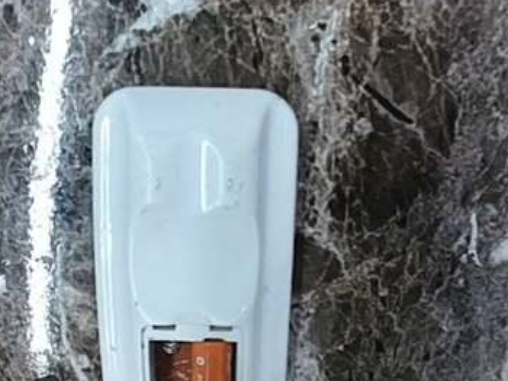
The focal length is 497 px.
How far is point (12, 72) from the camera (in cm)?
12.2
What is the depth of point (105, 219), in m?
0.110
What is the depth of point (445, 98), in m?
0.133
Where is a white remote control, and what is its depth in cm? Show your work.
Position in the image: (194, 257)
Endpoints: (97, 301), (289, 301)
Size in the image = 289 − 97 = 192 px
True size ≈ 4.7 cm
Distance = focal length × true size / size in the image = 497 × 4.7 / 192 = 12.2 cm
